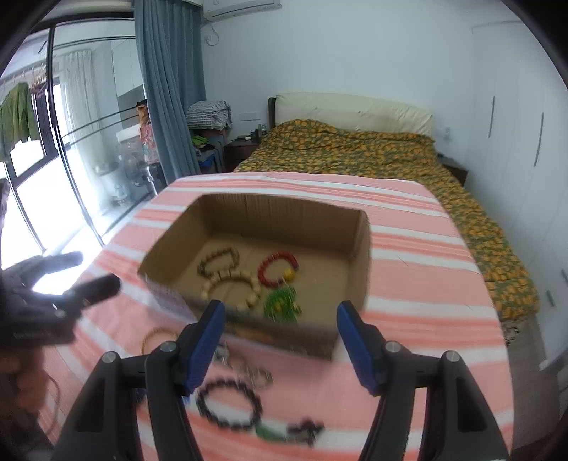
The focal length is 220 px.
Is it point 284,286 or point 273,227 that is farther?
point 273,227

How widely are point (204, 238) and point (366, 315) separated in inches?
12.43

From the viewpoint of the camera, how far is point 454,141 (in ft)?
5.60

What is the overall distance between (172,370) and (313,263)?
0.30 m

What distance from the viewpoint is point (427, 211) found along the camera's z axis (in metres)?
0.47

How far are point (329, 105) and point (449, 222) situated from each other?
1890mm

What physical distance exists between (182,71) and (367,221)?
244.9 centimetres

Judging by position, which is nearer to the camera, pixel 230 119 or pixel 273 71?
pixel 273 71

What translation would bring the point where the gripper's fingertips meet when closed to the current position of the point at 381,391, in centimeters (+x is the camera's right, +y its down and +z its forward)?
(3.5, 1.6, -7.0)

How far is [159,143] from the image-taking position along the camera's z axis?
1.45 m

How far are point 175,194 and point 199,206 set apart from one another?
31.3 cm

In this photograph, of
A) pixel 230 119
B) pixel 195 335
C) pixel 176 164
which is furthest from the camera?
pixel 230 119

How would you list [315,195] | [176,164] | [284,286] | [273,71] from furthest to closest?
1. [273,71]
2. [176,164]
3. [315,195]
4. [284,286]

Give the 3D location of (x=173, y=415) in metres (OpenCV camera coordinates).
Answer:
(-0.031, 0.049, 0.043)

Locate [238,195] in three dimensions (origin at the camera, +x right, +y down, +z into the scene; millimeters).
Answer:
(-71, -84, 359)

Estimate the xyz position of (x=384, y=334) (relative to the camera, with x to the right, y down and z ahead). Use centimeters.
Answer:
(13.8, 11.9, 24.7)

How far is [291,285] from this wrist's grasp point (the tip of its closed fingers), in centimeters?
19.5

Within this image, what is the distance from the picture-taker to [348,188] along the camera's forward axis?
563mm

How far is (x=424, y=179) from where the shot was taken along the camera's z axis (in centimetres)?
130.6

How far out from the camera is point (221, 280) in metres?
0.33

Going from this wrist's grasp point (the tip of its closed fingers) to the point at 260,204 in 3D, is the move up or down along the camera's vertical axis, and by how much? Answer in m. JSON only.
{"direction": "up", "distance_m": 0.104}

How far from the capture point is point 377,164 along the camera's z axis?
150.5 cm

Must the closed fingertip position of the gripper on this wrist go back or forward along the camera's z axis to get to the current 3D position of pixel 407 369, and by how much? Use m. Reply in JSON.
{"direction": "back", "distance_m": 0.070}

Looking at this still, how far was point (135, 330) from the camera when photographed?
0.877ft

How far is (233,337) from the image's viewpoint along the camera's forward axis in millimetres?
264

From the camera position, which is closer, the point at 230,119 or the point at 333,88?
the point at 333,88

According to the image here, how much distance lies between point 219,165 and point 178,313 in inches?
88.69
